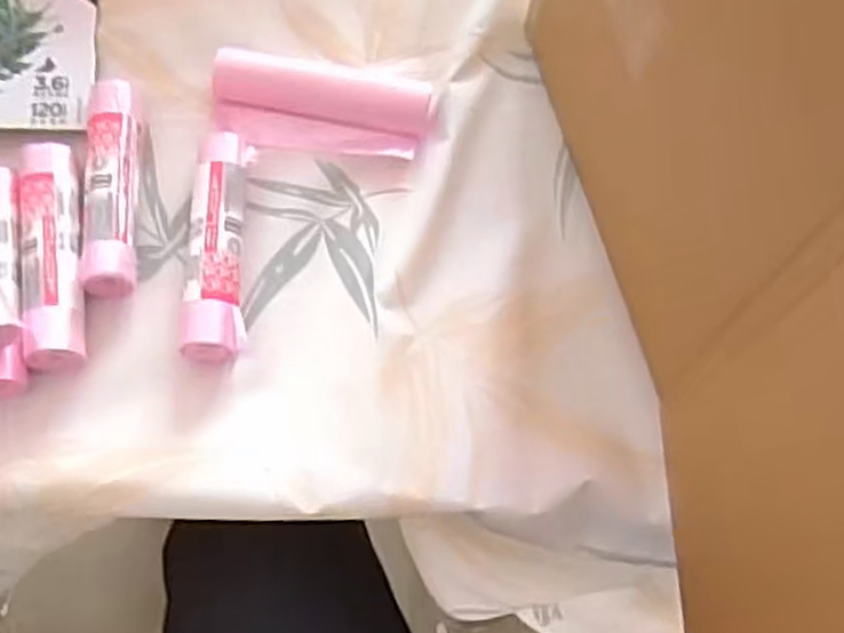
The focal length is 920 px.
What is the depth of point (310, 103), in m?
0.493
